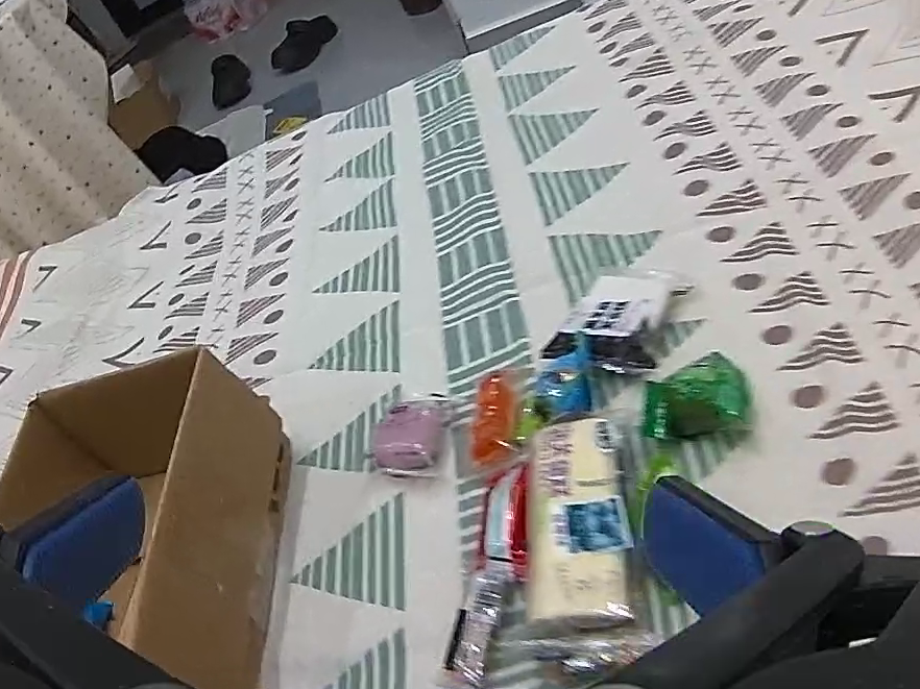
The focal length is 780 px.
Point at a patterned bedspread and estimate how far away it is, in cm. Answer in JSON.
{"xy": [839, 190], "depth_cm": 42.6}
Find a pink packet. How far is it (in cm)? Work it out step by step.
Pixel: (411, 440)
Edges: (410, 399), (410, 475)
Apparent span = 475 − 399 = 76 px
Real span ≈ 4.4 cm
Distance from the camera = focal length × real span / apparent span = 780 × 4.4 / 76 = 45.2 cm
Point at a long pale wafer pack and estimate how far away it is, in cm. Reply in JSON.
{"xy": [578, 523], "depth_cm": 32.3}
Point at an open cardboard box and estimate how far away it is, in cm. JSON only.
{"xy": [218, 471], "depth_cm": 39.4}
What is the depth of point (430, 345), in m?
0.505
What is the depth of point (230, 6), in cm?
260.3
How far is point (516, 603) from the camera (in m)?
0.346
